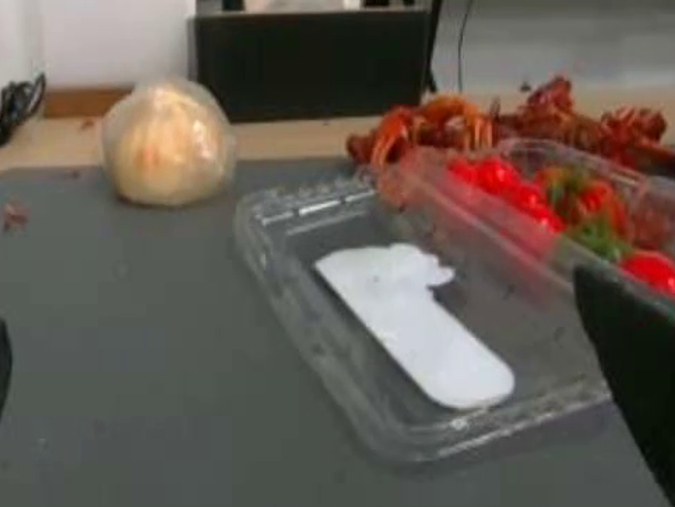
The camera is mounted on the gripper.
Operator: Relative to the camera, is the crumpled beige paper ball seen at x=165, y=143 nearer than the spot at x=535, y=208?
Robot: no
Operator: Depth of the spot at x=549, y=479 from the viewer (inches)?
Robot: 8.8 inches
Operator: Is the spot at x=594, y=127 further back in the scene than the spot at x=591, y=222?
Robot: yes
Operator: please estimate depth for the spot at x=552, y=312
Report lengths in inches.
Robot: 11.5 inches
Operator: depth of the spot at x=389, y=451
Report lengths in inches.
Robot: 8.8 inches
Operator: Camera distance of the spot at x=650, y=503 (inches)?
Robot: 8.5 inches
